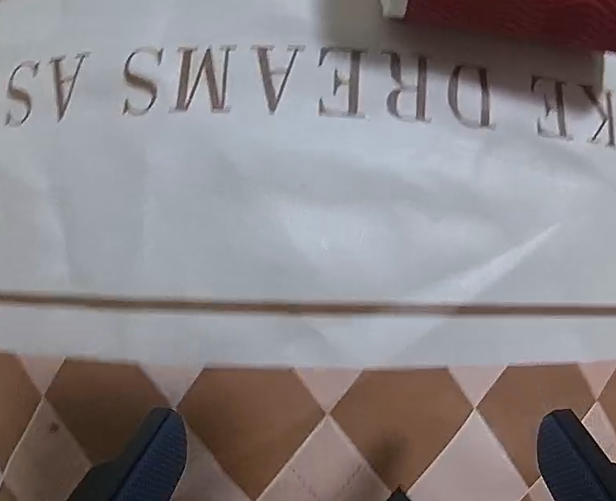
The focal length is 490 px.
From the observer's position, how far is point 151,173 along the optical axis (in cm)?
18.1

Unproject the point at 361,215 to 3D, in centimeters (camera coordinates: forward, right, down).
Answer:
(18.2, 2.0, -1.3)

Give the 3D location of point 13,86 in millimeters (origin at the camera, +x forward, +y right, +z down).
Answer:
(180, -132, -74)

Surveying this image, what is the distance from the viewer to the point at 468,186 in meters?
0.18

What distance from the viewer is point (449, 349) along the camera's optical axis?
18.2cm

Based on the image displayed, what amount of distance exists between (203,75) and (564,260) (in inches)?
6.49

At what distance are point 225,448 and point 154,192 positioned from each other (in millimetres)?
103

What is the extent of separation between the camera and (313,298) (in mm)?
181

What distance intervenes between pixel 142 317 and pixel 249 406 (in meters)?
0.05

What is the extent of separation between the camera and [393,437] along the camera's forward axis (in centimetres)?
18.1

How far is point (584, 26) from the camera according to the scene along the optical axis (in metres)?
0.14

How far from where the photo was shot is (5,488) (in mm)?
176

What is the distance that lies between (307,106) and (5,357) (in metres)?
0.16

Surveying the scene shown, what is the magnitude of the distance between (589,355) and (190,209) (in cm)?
17.6

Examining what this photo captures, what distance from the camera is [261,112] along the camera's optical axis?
0.598 feet

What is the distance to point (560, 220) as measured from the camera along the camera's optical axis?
184 millimetres

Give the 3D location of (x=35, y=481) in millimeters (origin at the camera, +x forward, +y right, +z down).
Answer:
(176, -125, 99)

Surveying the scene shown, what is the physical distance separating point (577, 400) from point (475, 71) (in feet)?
0.49
